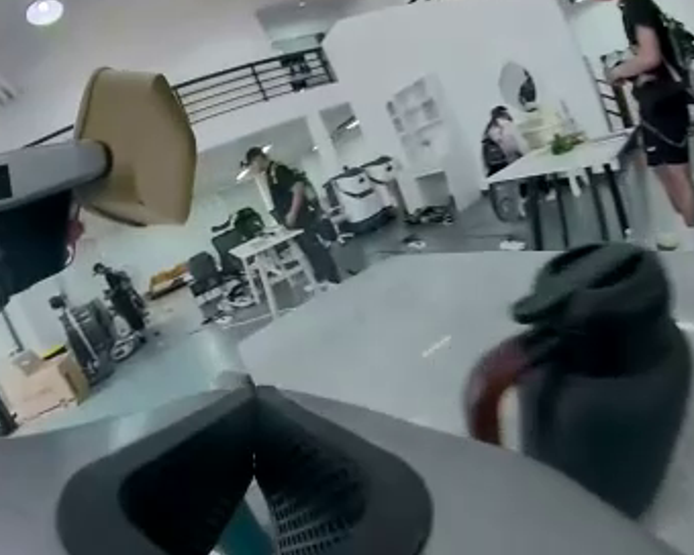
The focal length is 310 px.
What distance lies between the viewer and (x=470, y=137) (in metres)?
3.948

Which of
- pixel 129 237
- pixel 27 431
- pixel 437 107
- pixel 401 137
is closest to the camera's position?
pixel 27 431

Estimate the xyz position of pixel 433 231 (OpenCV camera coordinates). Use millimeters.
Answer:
(1040, -528, 3741)

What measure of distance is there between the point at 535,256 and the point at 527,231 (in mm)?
2303

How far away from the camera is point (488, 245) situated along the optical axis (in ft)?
8.996

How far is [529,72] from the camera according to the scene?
291.6cm

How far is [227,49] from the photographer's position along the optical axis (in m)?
4.350

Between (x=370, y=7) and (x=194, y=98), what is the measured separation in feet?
16.888

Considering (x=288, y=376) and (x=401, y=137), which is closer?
(x=288, y=376)

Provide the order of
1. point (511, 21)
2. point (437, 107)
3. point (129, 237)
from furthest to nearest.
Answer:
point (129, 237)
point (437, 107)
point (511, 21)

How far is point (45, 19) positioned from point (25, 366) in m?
4.544

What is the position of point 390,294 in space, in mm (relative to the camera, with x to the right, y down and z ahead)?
(114, 45, 824)

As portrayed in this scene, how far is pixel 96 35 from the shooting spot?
311.0 centimetres

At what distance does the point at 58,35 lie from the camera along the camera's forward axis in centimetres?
272.2

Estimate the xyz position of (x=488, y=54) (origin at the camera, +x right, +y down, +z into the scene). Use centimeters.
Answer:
(181.0, -249.6, 310.0)

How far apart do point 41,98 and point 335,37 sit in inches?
205.85

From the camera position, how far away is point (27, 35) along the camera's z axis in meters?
2.390

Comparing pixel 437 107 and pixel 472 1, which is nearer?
pixel 472 1

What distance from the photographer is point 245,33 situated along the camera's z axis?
175.29 inches

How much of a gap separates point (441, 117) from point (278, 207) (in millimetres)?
2770

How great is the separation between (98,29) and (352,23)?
4.397m

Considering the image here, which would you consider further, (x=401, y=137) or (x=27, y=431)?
(x=401, y=137)

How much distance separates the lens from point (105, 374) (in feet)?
9.102
